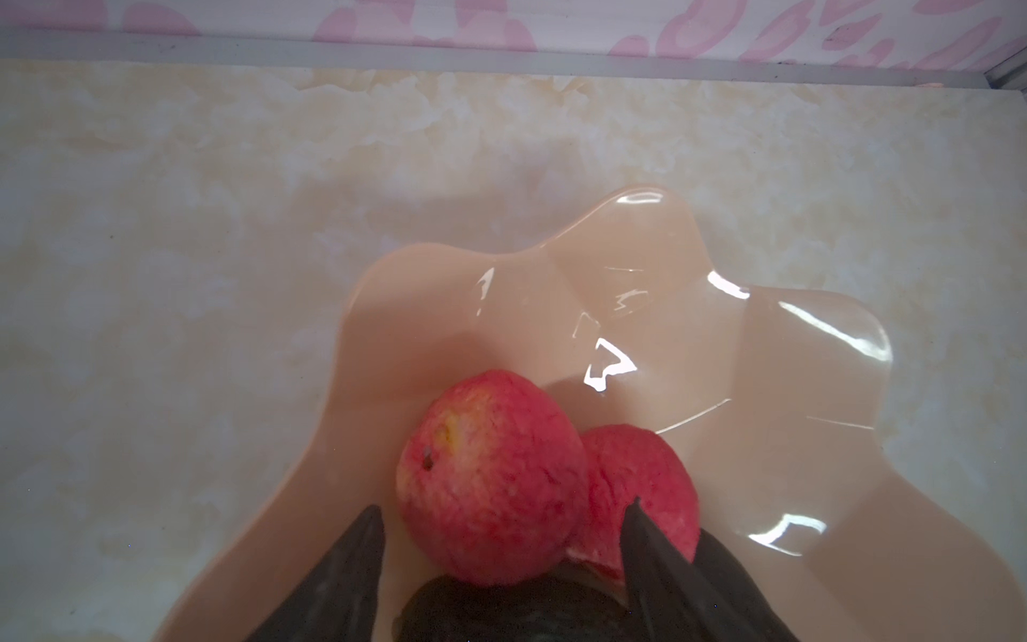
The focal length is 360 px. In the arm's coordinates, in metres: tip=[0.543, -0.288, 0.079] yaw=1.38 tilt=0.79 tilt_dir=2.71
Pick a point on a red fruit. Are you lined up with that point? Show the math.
Red fruit: at (490, 471)
Going straight down, the gripper lands at: (498, 528)
Offset right in the image ≈ -0.003 m
Offset up in the image ≈ 0.013 m
Image right, in the arm's axes = (cos(yaw), sin(yaw)) = (cos(1.38), sin(1.38)) = (0.190, 0.982)
Image up, in the arm's axes = (-sin(yaw), cos(yaw)) = (-0.982, 0.190)
Move = offset right × image right + offset up × image up = -0.003 × (0.190, 0.982) + 0.013 × (-0.982, 0.190) = (-0.013, 0.000) m
Target = tip + move = (0.543, -0.288) + (-0.013, 0.000) = (0.530, -0.288) m
Length of the move = √((-0.013)² + 0.000²) = 0.013 m
Lined up (within 0.02 m)? 0.013 < 0.02, so yes
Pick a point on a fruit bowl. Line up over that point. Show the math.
Fruit bowl: at (750, 373)
Going straight down, the gripper lands at: (498, 528)
Offset right in the image ≈ 0.118 m
Offset up in the image ≈ 0.045 m
Image right, in the arm's axes = (cos(yaw), sin(yaw)) = (cos(1.38), sin(1.38)) = (0.190, 0.982)
Image up, in the arm's axes = (-sin(yaw), cos(yaw)) = (-0.982, 0.190)
Move = offset right × image right + offset up × image up = 0.118 × (0.190, 0.982) + 0.045 × (-0.982, 0.190) = (-0.022, 0.124) m
Target = tip + move = (0.543, -0.288) + (-0.022, 0.124) = (0.521, -0.164) m
Length of the move = √((-0.022)² + 0.124²) = 0.126 m
Lined up before the move (within 0.02 m)? 0.126 ≥ 0.02, so no
